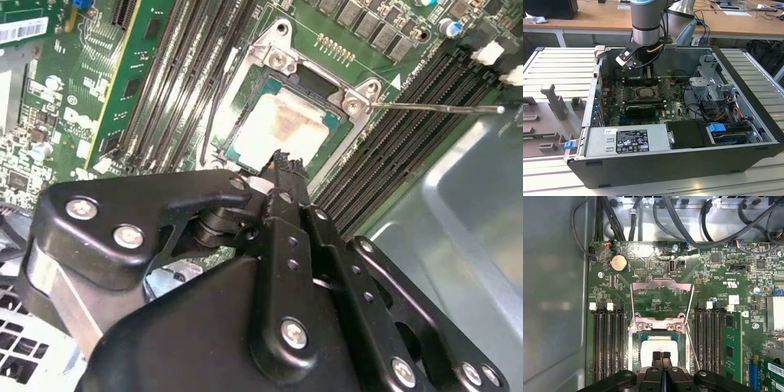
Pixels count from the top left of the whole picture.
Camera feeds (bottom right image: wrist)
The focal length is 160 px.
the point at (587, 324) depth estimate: 20.1 centimeters.
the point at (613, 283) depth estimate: 20.5 centimeters.
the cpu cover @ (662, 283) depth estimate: 19.9 centimeters.
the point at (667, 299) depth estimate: 20.3 centimeters.
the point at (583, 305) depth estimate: 19.7 centimeters.
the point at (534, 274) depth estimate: 11.2 centimeters.
